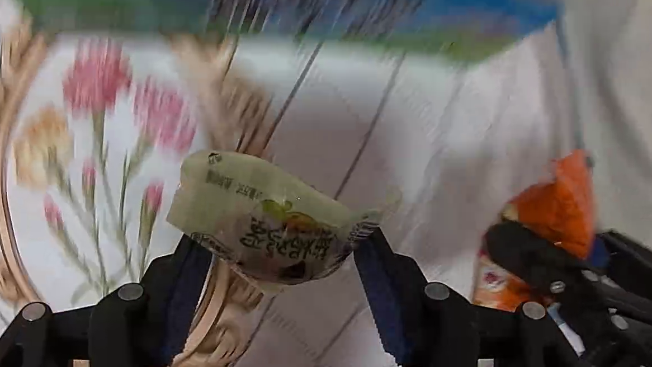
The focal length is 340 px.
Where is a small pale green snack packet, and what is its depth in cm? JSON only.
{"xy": [273, 220], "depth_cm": 9.6}
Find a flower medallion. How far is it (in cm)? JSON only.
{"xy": [100, 147], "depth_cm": 19.2}
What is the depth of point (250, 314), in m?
0.205
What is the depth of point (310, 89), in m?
0.224
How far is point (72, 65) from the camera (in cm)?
19.1
